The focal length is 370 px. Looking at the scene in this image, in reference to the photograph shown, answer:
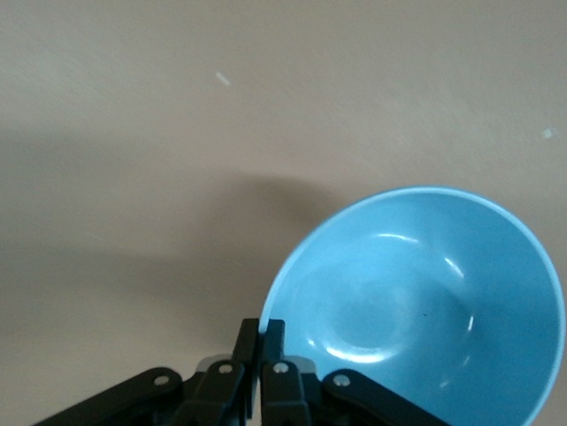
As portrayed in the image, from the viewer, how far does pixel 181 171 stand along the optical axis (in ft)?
0.792

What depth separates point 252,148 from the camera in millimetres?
243

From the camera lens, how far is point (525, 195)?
10.56 inches

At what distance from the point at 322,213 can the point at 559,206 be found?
0.181m

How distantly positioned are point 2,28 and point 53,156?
0.076 meters

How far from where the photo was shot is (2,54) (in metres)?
0.218

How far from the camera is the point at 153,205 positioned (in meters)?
0.243

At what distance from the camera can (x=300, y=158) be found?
0.814ft

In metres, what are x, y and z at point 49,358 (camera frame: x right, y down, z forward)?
(-0.164, 0.102, 0.255)

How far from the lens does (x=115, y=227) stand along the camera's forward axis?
0.798 feet

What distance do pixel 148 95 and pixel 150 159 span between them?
0.040 m

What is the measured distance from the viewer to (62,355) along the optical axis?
0.255 m

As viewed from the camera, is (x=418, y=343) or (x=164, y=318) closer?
(x=418, y=343)

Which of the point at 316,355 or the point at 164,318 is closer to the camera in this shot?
the point at 316,355

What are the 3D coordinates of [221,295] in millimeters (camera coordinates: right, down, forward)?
(-44, 59, 260)

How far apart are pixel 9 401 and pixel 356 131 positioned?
1.010 feet

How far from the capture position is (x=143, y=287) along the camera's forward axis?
25.3 centimetres

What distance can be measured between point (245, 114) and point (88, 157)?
0.104 metres

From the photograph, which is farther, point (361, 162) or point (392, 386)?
point (361, 162)

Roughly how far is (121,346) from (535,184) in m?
0.322

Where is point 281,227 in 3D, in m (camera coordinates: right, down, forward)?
(-0.001, 0.010, 0.255)

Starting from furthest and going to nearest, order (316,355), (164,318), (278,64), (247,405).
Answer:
(164,318) → (278,64) → (316,355) → (247,405)

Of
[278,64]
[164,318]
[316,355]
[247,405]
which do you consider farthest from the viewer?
[164,318]
